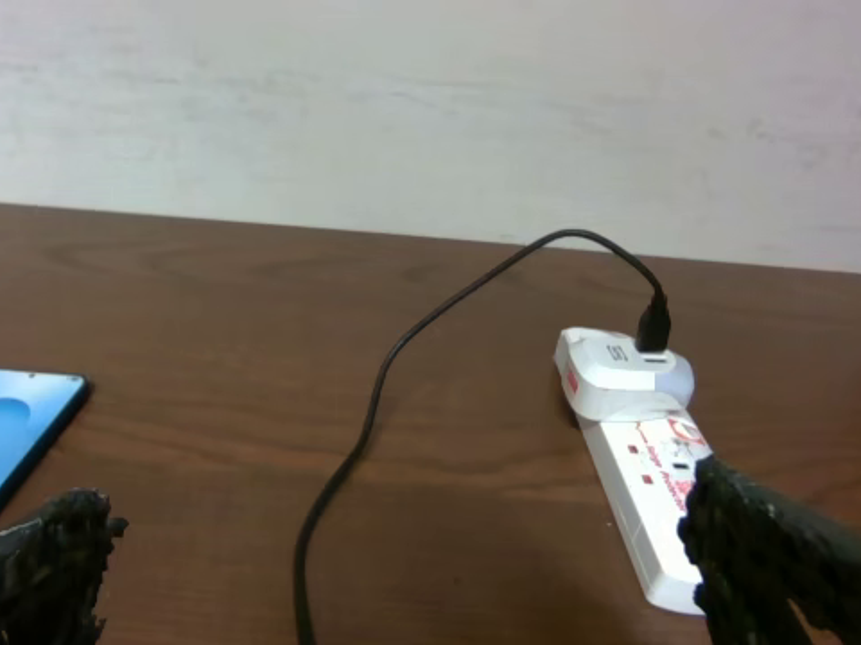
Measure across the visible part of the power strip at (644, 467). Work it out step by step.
Real size ≈ 6.0 cm
Endpoints: (603, 484), (706, 443)
Apparent size = √((706 − 603)² + (484 − 443)²) = 111 px
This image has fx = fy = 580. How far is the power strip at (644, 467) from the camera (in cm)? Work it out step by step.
Distance from the camera = focal length × real size ÷ apparent size = 580 × 6.0 ÷ 111 = 31.4 cm
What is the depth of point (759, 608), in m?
0.081
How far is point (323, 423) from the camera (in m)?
0.359
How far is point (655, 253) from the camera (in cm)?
62.4
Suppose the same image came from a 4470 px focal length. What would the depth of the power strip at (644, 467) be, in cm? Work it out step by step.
Distance from the camera = focal length × real size ÷ apparent size = 4470 × 6.0 ÷ 111 = 241.6 cm
